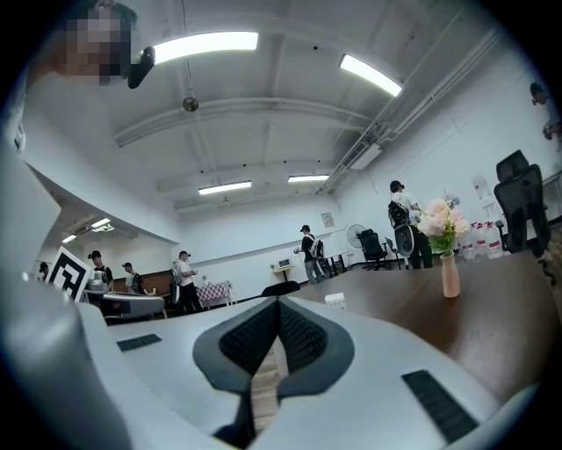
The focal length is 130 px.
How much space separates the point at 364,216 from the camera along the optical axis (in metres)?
3.668

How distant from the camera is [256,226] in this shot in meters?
4.037

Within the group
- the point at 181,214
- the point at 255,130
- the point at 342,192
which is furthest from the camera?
the point at 342,192

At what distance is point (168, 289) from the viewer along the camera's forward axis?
300.9 centimetres

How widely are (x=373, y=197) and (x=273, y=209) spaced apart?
3.036 metres

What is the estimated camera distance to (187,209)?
3483 millimetres

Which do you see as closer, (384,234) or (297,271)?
(384,234)

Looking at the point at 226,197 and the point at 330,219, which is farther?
the point at 330,219

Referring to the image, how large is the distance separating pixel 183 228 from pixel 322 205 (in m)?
4.697

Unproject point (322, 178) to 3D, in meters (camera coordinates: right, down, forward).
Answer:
(1.105, -1.335, 3.267)

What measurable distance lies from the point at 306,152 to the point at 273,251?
2945mm

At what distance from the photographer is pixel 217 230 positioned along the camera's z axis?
3762 millimetres

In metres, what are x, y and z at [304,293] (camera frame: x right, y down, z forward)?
(0.174, 0.467, 0.916)

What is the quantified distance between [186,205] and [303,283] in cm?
422.6

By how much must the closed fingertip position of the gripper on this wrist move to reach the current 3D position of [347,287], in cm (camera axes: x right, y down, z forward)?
(41.9, 30.6, 62.6)

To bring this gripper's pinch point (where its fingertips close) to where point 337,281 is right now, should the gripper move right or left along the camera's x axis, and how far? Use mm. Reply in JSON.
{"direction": "right", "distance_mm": 440}

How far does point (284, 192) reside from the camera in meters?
4.126

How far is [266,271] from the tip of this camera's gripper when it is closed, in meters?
3.942

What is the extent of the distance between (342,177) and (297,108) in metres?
2.918

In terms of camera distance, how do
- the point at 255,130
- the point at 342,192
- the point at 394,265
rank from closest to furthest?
1. the point at 255,130
2. the point at 394,265
3. the point at 342,192

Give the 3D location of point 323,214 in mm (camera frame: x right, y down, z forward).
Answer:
(1525, -526, 4559)

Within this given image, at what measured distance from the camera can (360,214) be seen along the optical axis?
381.4cm

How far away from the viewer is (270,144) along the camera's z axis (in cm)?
259.9

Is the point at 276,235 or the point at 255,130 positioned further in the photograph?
the point at 276,235

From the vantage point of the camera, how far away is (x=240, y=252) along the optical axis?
377.0 cm

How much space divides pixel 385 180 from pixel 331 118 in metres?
2.047

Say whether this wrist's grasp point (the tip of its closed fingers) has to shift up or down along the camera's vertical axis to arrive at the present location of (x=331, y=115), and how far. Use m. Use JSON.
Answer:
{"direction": "up", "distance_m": 2.404}
